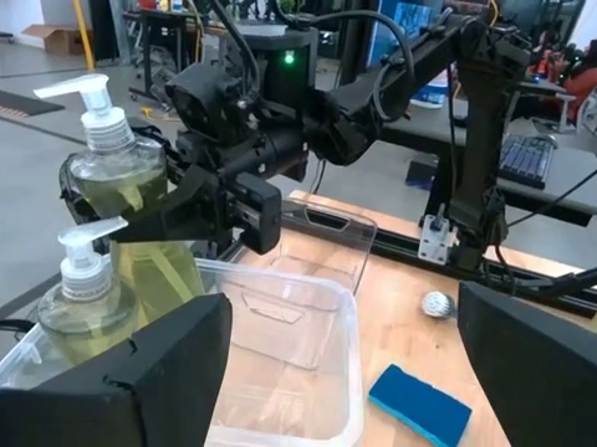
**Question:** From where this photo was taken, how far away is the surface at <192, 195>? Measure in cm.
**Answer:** Around 29.3 cm.

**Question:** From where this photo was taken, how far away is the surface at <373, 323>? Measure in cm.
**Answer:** Around 58.2 cm.

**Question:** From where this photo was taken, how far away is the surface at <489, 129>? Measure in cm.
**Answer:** Around 55.3 cm.

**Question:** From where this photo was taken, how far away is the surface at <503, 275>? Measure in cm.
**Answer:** Around 70.6 cm.

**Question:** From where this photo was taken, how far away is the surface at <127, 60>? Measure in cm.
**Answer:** Around 548.4 cm.

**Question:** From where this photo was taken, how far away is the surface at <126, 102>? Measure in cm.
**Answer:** Around 432.8 cm.

